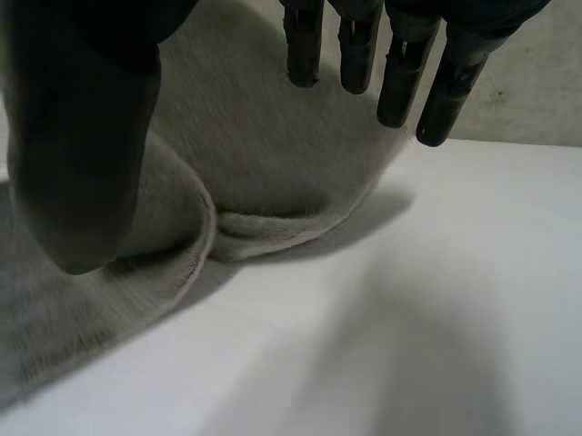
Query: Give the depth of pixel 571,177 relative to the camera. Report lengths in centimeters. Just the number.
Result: 45.2
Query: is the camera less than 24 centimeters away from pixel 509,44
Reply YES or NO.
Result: NO
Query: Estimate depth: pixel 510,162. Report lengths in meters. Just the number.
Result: 0.514
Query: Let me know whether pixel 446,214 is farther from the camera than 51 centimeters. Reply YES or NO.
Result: NO
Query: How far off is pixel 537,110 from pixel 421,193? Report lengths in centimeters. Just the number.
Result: 28.2
